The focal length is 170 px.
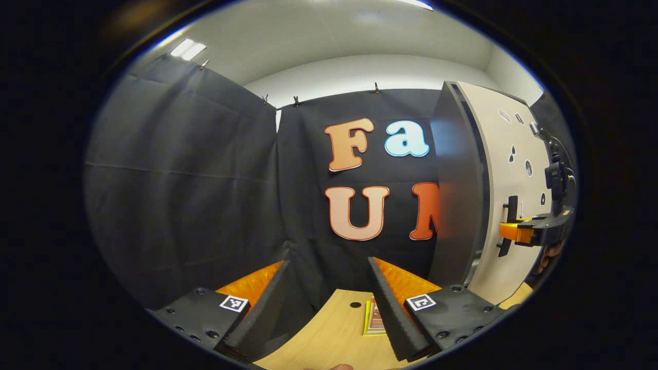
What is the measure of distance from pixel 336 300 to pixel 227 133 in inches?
41.53

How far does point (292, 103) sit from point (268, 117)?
25.1 centimetres

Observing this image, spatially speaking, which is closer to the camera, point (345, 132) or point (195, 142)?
point (195, 142)

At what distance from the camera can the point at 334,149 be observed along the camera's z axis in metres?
0.841

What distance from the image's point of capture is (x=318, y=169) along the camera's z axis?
86.2 centimetres

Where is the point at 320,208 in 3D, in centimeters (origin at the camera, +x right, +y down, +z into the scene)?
(-4.8, 13.7, 84.3)

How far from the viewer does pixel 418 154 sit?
68.9 centimetres

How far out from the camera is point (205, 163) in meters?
0.503

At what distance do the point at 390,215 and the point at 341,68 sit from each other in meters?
1.535

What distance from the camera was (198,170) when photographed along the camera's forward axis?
0.472 m

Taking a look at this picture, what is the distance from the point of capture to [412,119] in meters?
0.718

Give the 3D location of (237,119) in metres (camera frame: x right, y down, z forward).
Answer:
(-0.447, -0.367, 0.653)

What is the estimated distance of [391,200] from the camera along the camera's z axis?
712mm

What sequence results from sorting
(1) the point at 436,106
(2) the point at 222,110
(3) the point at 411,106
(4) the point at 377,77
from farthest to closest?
(4) the point at 377,77
(3) the point at 411,106
(2) the point at 222,110
(1) the point at 436,106

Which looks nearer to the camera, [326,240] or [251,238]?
[251,238]

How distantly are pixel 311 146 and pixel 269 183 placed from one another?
1.078 ft

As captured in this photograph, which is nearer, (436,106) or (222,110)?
(436,106)

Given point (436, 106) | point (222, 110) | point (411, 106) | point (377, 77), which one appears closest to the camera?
point (436, 106)

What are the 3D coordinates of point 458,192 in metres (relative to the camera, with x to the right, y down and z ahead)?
(0.379, 0.025, 0.373)

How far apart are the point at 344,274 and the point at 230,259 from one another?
1.925 feet

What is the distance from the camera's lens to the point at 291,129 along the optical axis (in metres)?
0.916

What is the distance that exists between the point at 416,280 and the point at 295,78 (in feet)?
6.140

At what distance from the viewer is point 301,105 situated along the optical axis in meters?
0.939
